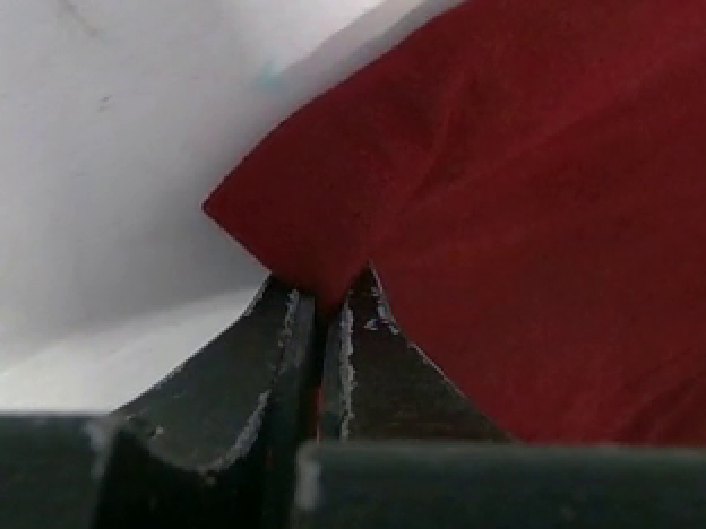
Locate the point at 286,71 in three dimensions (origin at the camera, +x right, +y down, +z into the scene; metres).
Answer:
(-0.010, -0.029, 0.131)

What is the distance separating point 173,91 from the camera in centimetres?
12.5

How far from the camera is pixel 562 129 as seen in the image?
153 millimetres

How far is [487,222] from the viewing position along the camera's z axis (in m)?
0.16

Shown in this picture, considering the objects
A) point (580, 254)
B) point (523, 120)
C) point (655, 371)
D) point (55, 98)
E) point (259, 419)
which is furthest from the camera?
point (655, 371)

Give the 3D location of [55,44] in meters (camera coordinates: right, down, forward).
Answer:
(-0.039, -0.029, 0.114)

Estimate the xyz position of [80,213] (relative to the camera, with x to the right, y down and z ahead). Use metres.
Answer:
(-0.040, -0.008, 0.131)

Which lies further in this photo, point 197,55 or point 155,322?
point 155,322

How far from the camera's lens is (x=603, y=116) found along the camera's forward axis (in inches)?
6.12

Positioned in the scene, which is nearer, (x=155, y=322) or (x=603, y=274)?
(x=155, y=322)

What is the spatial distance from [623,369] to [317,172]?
0.327 feet

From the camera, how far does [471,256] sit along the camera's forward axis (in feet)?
0.54

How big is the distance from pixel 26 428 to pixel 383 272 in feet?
0.40

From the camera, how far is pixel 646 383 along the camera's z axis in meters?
0.21

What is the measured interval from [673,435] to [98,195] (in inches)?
6.12

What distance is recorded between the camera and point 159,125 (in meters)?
0.13

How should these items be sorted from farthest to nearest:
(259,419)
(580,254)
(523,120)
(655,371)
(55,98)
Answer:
(655,371) → (580,254) → (523,120) → (55,98) → (259,419)

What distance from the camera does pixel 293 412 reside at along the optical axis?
8.7cm

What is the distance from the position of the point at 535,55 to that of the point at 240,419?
0.09 metres

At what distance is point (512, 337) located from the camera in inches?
7.18

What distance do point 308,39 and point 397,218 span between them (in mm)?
35

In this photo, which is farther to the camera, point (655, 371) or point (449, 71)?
point (655, 371)

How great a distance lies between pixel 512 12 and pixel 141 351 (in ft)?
0.27
